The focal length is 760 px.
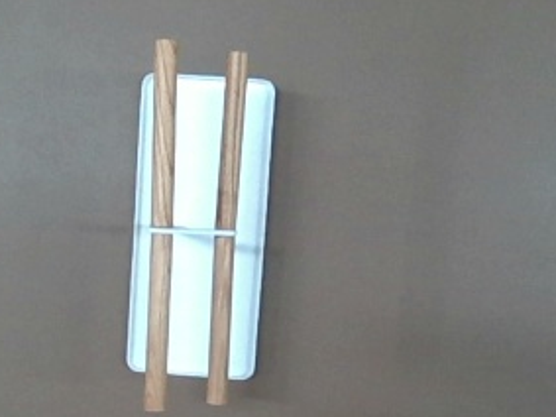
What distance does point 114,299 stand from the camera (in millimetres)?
619

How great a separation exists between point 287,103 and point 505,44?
17.7 cm

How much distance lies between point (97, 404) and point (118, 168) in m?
0.197

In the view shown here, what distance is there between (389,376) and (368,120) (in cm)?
20.8

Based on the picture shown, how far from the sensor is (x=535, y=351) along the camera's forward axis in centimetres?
62.8

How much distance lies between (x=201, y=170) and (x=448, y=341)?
0.245 meters

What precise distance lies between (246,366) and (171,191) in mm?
183

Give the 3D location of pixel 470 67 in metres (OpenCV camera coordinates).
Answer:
(0.151, -0.108, 0.631)

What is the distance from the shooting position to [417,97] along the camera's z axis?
2.065 ft

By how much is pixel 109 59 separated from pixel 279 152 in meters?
0.155

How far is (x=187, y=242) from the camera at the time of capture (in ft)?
1.863

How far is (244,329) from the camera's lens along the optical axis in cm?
61.1

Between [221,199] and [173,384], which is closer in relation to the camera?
[221,199]

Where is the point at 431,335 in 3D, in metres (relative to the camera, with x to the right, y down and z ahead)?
(0.125, 0.105, 0.626)

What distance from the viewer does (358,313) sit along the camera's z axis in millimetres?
625

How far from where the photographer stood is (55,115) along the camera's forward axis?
0.621 metres

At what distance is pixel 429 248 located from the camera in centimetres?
62.8

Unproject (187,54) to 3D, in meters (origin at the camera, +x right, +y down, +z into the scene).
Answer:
(-0.073, -0.121, 0.625)

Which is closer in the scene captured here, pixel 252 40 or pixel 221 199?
pixel 221 199

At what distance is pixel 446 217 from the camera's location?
0.629 m
